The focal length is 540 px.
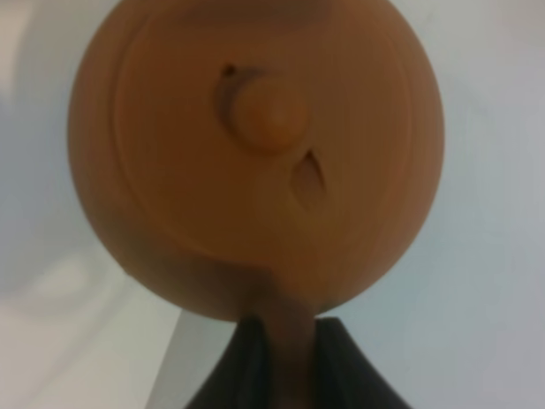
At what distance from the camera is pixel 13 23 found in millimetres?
177

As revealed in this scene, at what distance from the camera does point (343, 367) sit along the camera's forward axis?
9.3 centimetres

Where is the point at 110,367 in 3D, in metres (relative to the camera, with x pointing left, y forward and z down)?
(0.090, 0.302, 0.091)

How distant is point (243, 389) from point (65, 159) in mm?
161

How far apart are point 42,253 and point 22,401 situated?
0.254ft

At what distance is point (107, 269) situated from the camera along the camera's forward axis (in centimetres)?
26.9

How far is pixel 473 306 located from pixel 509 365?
5.9 centimetres

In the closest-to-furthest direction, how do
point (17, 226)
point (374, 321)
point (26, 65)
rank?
1. point (26, 65)
2. point (17, 226)
3. point (374, 321)

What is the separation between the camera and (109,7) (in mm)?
207

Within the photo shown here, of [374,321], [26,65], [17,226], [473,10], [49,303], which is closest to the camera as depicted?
[26,65]

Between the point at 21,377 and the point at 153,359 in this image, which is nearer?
the point at 21,377

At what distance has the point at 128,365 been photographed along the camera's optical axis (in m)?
0.317

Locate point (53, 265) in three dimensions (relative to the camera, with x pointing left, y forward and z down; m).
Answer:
(0.095, 0.236, 0.027)

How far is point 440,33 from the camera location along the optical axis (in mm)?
312

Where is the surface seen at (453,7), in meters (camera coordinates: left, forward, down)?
(-0.103, 0.309, -0.112)

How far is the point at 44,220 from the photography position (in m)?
0.222

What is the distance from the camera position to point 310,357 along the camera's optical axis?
10.6cm

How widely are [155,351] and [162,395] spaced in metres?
0.045

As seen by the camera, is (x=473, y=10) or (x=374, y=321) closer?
(x=473, y=10)

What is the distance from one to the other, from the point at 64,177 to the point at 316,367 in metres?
0.157

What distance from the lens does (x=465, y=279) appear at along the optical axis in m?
0.372

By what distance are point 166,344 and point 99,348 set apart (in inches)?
2.40

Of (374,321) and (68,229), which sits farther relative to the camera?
(374,321)
